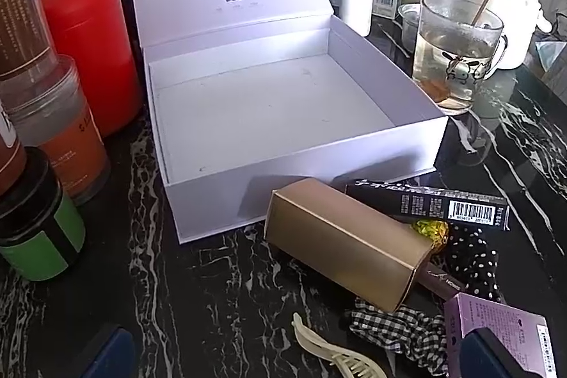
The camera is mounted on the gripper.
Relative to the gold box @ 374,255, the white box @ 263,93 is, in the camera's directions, 8 cm left, 15 cm up and 18 cm forward.
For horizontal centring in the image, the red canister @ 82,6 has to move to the right.
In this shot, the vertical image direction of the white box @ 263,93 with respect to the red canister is down.
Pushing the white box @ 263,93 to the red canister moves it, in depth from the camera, closer
